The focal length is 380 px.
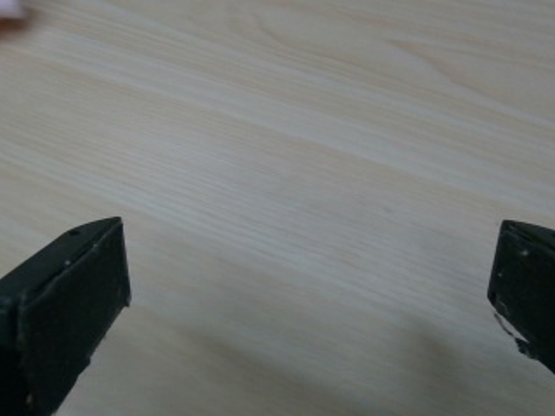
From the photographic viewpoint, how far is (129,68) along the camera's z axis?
172mm

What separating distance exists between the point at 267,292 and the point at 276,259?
0.038 ft

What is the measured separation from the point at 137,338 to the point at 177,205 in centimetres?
4.7

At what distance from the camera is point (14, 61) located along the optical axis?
0.580 ft

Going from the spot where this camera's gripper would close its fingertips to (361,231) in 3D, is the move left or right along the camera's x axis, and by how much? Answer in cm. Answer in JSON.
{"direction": "right", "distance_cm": 2.1}

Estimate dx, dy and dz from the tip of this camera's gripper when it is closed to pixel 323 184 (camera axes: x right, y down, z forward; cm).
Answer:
(0.9, -1.5, 2.7)

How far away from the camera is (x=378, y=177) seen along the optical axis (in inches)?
5.52

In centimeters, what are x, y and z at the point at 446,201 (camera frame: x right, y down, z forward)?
(6.0, -0.2, 13.5)

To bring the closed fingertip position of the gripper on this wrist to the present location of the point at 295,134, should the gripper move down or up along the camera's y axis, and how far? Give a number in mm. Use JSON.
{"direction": "up", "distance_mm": 36}

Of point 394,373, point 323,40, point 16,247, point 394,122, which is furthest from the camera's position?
point 323,40

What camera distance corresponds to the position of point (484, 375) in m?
0.108

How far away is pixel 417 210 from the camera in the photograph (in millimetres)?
133

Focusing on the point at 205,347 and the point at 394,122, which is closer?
the point at 205,347

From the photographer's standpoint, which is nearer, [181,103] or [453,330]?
[453,330]

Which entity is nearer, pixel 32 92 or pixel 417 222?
pixel 417 222

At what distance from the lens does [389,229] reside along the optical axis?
13.0 cm

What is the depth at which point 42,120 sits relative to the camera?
15.8cm

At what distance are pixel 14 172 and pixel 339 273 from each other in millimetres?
130

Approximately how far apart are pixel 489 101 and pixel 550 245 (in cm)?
10.5

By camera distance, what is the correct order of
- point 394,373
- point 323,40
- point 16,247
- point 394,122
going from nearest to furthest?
point 394,373, point 16,247, point 394,122, point 323,40

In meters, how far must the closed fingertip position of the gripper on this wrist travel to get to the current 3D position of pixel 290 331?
0.032

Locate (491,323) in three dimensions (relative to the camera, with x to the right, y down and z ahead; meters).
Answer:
(0.065, 0.035, 0.115)

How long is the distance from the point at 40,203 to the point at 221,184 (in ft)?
0.221

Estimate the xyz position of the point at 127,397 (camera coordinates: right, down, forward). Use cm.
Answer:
(-4.3, 5.4, 10.7)

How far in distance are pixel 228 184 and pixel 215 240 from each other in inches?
0.89

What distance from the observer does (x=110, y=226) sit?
3.09 inches

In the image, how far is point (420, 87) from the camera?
16.1 centimetres
